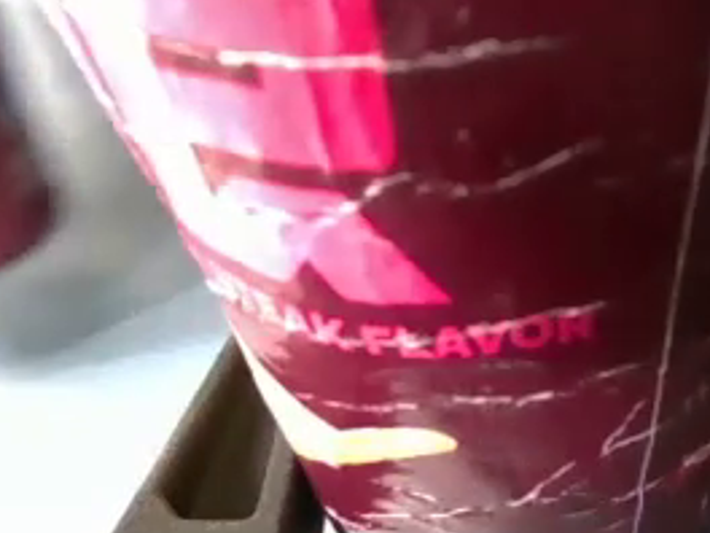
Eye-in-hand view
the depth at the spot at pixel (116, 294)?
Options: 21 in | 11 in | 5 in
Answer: 11 in
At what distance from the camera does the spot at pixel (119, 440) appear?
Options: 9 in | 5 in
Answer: 9 in
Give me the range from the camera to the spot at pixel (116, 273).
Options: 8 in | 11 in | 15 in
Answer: 11 in
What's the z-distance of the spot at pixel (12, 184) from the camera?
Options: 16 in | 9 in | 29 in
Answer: 9 in
